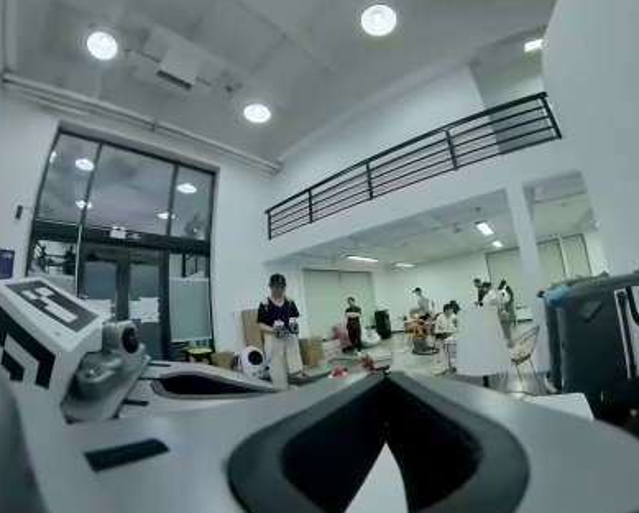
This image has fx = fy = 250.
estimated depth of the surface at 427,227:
14 ft
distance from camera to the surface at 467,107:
10 ft
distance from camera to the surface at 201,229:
19 ft
